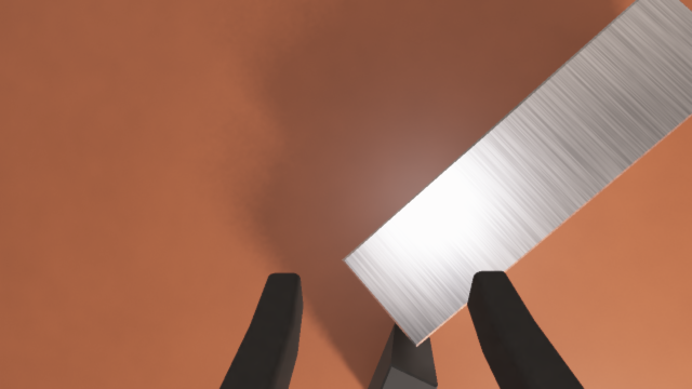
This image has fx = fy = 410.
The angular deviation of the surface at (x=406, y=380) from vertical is 89 degrees.
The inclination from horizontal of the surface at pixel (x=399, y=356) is 90 degrees.
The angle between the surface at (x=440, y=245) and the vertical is 90 degrees.
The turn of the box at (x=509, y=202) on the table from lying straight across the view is 42 degrees.
